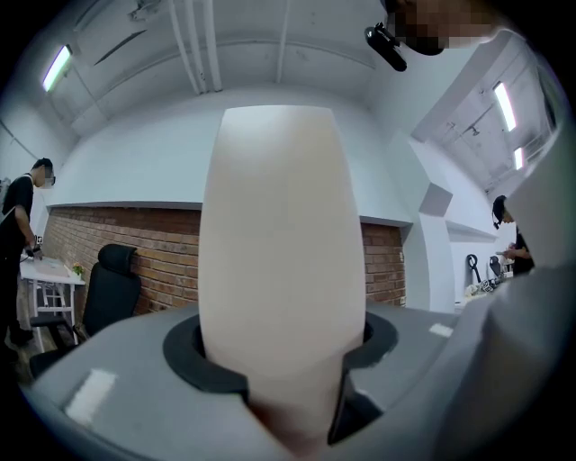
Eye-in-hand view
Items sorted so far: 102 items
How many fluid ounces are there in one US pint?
16 US fluid ounces

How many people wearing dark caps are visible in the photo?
Two people

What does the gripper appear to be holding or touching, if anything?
Nothing that can be clearly seen

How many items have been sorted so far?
A total of 102 items have been sorted so far.

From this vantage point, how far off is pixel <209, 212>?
About 0.061 m

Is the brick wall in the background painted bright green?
No, the brick wall is reddish-brown.

